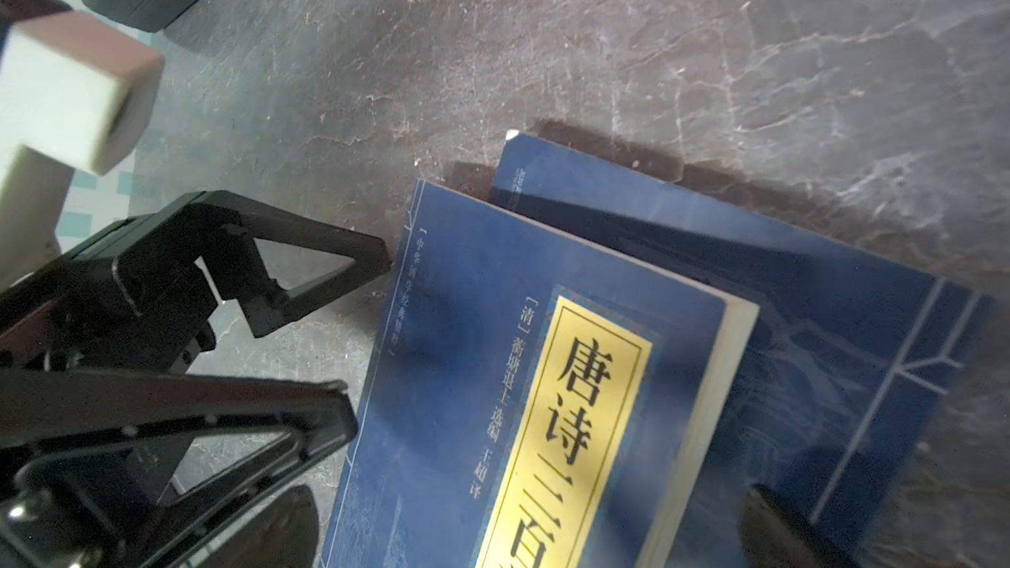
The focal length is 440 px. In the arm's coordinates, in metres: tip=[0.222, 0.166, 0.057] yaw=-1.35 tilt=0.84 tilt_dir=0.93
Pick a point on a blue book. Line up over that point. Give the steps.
Blue book: pixel (867, 331)
Going straight down, the gripper lands at: (572, 499)
Error right in the picture ≈ 0.061 m
Error up in the picture ≈ 0.039 m
Picture right, in the arm's axes = (cos(yaw), sin(yaw)) = (cos(-1.35), sin(-1.35)) = (0.219, -0.976)
Picture up, in the arm's axes = (-sin(yaw), cos(yaw)) = (0.976, 0.219)
Move = error right × picture right + error up × picture up = 0.061 × (0.219, -0.976) + 0.039 × (0.976, 0.219) = (0.051, -0.051) m
Goal = tip + move = (0.222, 0.166) + (0.051, -0.051) = (0.273, 0.115) m
Length of the move = √(0.051² + (-0.051)²) = 0.072 m
Lined up already (within 0.02 m)? 0.072 ≥ 0.02, so no
